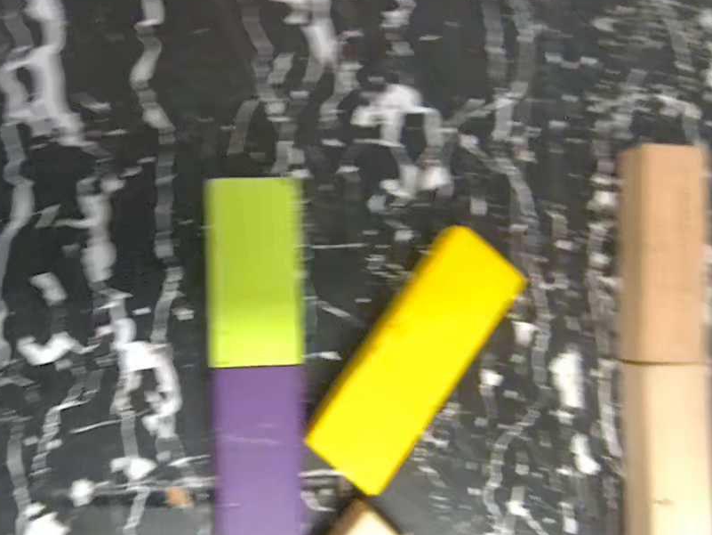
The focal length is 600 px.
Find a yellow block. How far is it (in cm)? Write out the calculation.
Pixel: (396, 384)
Endpoints: (337, 468), (490, 247)
Span in pixels = sqrt((490 - 337)^2 + (468 - 247)^2) = 269 px
Real span ≈ 9.0 cm
Depth = focal length * real span / span in pixels = 600 * 9.0 / 269 = 20.1 cm
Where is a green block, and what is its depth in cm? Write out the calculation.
Pixel: (247, 209)
Endpoints: (208, 273), (300, 271)
Span in pixels = sqrt((300 - 208)^2 + (273 - 271)^2) = 92 px
Real span ≈ 3.1 cm
Depth = focal length * real span / span in pixels = 600 * 3.1 / 92 = 20.2 cm
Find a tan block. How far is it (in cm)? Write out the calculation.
Pixel: (662, 172)
Endpoints: (664, 145), (664, 362)
Span in pixels = 362 - 145 = 217 px
Real span ≈ 7.5 cm
Depth = focal length * real span / span in pixels = 600 * 7.5 / 217 = 20.7 cm
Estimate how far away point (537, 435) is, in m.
0.227
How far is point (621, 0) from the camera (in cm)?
23.6
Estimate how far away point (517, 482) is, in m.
0.226
